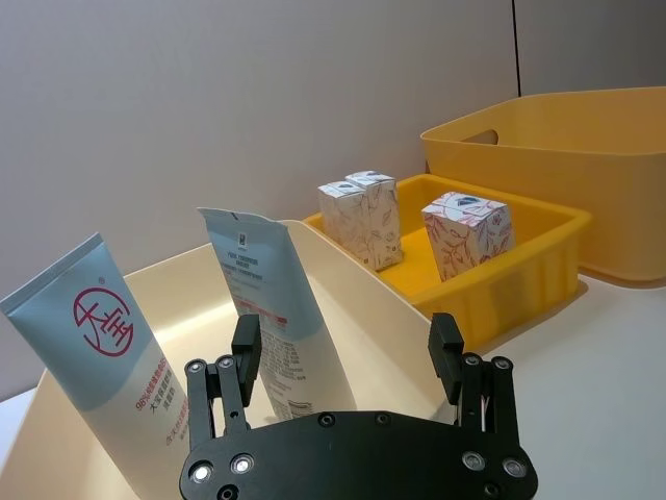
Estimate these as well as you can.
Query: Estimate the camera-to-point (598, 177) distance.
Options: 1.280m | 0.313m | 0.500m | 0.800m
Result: 0.313m
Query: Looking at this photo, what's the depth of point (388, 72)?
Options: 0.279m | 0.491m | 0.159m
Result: 0.491m
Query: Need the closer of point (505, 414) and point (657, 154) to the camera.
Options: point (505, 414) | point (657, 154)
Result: point (505, 414)
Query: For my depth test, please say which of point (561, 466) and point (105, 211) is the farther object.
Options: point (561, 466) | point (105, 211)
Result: point (105, 211)
